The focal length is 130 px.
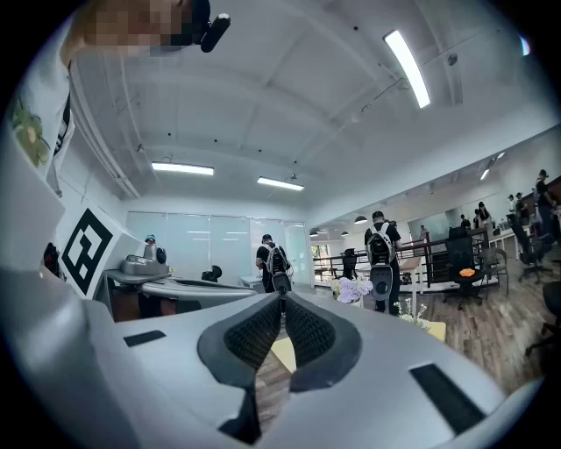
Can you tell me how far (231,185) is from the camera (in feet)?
13.374

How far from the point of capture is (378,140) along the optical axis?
2.872 m

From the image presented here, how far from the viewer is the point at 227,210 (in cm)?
384.3

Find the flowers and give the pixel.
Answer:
(355, 290)

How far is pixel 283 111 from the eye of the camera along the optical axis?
93.17 inches

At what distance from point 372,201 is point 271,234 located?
10.341ft

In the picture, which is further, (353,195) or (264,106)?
(353,195)

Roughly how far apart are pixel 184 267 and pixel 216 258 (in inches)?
33.63

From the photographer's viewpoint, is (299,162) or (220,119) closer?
(220,119)

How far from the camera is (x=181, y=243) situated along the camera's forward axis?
9.771ft

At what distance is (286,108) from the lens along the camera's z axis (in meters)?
2.293

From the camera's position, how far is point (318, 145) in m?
3.285

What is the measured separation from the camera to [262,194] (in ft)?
14.919

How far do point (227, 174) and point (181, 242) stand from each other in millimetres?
2398

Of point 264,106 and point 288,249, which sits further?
point 288,249

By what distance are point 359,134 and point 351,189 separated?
158.9 cm

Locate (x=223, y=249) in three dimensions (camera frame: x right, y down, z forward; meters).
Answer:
(-1.672, 0.659, 3.479)

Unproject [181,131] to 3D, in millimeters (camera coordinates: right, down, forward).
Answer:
(-2384, -2198, 2262)
